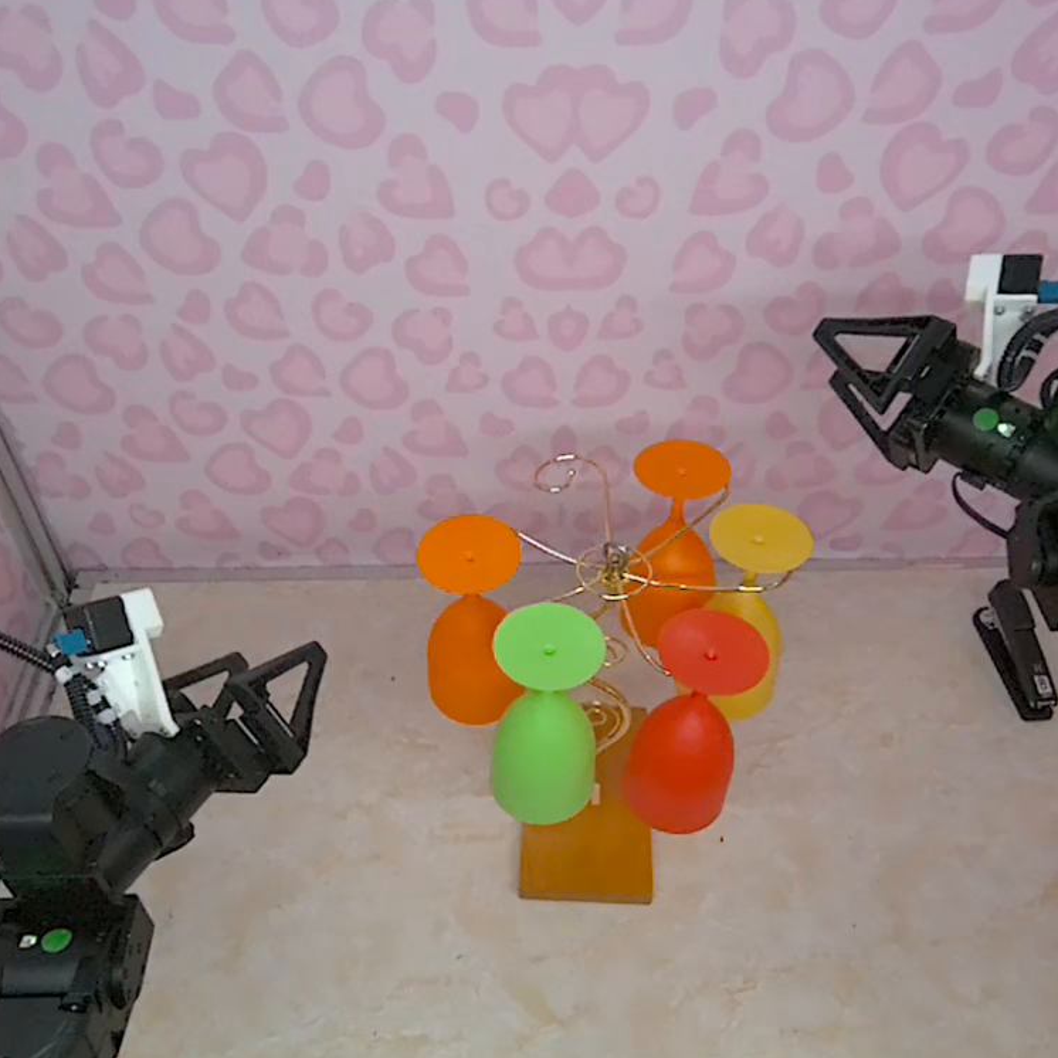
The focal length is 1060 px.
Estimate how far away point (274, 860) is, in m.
1.00
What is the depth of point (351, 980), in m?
0.93
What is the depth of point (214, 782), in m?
0.67
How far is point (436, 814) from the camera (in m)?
1.03
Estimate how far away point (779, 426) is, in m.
1.12
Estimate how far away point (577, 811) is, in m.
0.81
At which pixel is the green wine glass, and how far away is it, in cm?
(545, 733), 76.1 cm
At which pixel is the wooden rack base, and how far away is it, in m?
(599, 853), 0.986 m
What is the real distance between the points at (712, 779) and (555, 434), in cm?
48.1
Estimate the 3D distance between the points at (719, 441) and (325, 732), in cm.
51.5
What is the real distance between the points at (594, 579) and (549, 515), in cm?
43.7
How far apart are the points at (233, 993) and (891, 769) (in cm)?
66.7
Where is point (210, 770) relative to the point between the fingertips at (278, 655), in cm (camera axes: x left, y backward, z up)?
2.7, 7.0, -7.2
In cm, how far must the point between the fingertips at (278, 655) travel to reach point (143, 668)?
11.0
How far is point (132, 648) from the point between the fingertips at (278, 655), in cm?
11.5
